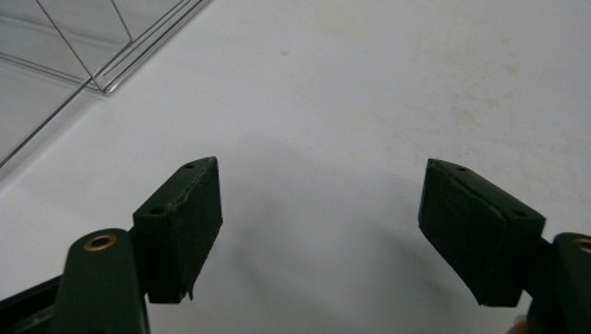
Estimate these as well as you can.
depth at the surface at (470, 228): 3.0 inches.
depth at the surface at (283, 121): 5.8 inches.
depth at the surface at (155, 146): 5.5 inches.
